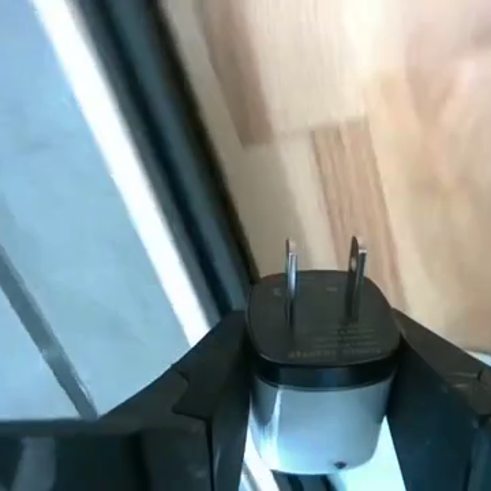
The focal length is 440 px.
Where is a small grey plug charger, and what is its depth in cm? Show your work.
Position in the image: (321, 325)
Edges: (253, 359), (394, 353)
Apparent size = sqrt((394 - 253)^2 + (359 - 353)^2) = 141 px
True size: about 2.5 cm
Distance from the camera = focal length * true size / apparent size = 440 * 2.5 / 141 = 7.8 cm
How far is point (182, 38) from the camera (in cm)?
13.7
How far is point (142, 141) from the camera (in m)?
0.137
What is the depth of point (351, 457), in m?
0.085
